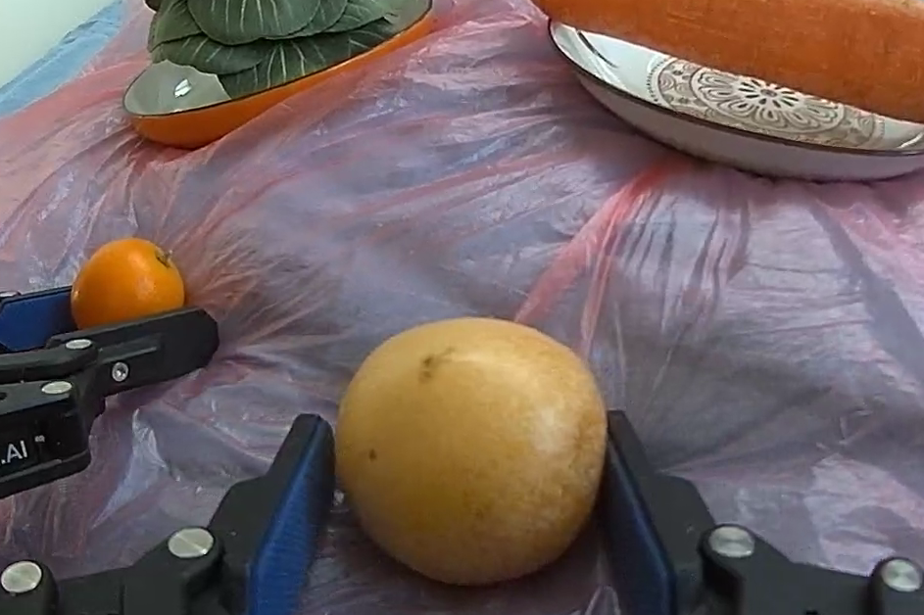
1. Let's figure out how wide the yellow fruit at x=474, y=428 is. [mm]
45 mm
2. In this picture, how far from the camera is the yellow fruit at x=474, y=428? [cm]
9.0 cm
